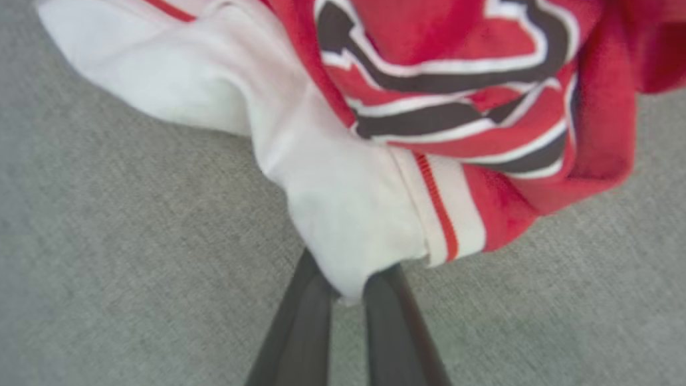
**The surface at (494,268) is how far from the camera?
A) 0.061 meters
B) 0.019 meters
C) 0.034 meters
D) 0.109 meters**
D)

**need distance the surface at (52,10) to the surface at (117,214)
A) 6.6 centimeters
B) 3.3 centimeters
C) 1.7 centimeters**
A)

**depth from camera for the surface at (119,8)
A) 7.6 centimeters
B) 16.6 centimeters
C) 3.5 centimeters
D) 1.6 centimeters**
A)

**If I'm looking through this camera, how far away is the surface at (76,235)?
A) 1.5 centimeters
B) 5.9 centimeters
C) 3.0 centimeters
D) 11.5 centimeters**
D)

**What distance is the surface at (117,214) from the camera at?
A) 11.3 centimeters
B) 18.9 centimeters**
A)

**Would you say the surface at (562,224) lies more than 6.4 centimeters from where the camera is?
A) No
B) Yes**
B)

